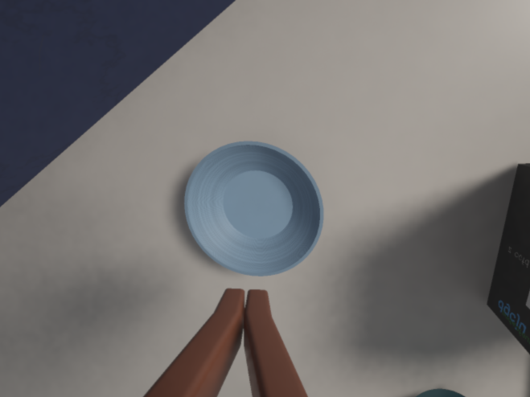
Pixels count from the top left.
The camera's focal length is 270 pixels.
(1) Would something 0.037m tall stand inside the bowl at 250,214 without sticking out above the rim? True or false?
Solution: false
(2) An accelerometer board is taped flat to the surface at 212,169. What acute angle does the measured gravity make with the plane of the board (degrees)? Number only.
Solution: 46
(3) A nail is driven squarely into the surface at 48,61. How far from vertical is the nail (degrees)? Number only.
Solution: 90
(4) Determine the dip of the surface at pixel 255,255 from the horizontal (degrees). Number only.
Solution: 43
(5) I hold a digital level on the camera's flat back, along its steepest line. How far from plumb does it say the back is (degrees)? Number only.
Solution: 70
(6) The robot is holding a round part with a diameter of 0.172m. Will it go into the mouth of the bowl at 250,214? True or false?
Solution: false
